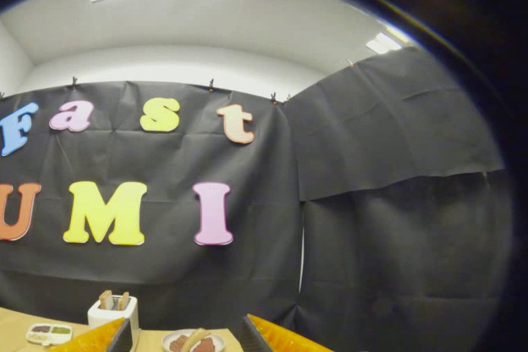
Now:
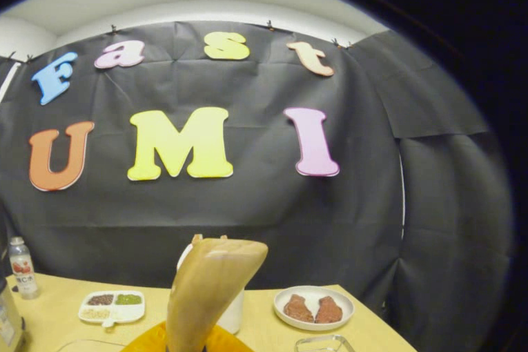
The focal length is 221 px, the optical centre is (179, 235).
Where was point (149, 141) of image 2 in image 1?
[82, 209]
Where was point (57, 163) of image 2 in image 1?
[10, 217]
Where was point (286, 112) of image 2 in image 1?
[194, 188]
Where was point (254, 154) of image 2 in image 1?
[162, 226]
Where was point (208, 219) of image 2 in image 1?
[122, 277]
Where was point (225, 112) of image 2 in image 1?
[144, 188]
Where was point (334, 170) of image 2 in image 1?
[227, 240]
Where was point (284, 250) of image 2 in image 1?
[183, 301]
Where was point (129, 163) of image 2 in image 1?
[65, 226]
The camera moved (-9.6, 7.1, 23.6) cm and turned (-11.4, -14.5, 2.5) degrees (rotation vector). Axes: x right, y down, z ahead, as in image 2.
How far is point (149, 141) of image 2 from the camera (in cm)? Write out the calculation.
Match in image 1: (82, 209)
Lens distortion: too large to triangulate
Depth ≈ 70.8 cm
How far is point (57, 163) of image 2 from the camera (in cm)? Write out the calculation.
Match in image 1: (10, 217)
Lens distortion: too large to triangulate
Depth ≈ 71.6 cm
